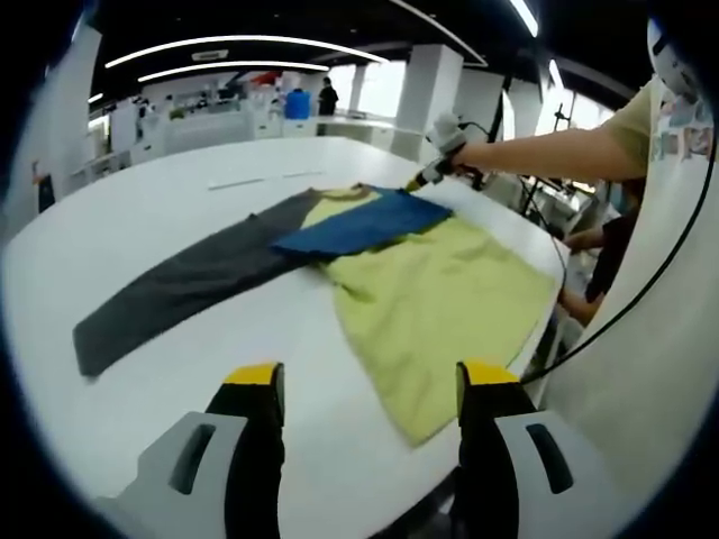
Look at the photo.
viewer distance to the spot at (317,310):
0.7 ft
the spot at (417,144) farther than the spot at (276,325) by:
11.4 ft
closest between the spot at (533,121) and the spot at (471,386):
the spot at (471,386)
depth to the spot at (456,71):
10.1 ft
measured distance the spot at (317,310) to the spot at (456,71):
16.1 ft
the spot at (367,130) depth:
8.9 ft
